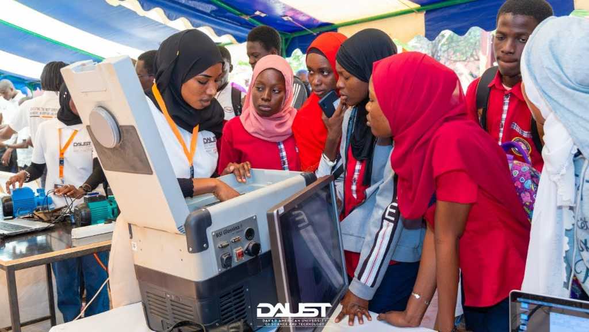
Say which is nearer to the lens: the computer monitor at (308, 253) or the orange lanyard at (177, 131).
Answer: computer monitor
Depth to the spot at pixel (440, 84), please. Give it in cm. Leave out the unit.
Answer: 196.8
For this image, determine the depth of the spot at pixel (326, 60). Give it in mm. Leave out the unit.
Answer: 2630
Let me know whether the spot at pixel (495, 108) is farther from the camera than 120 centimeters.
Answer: yes
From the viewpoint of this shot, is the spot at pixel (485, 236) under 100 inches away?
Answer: yes
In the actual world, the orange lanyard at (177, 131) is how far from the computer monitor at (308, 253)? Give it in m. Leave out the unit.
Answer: 0.770
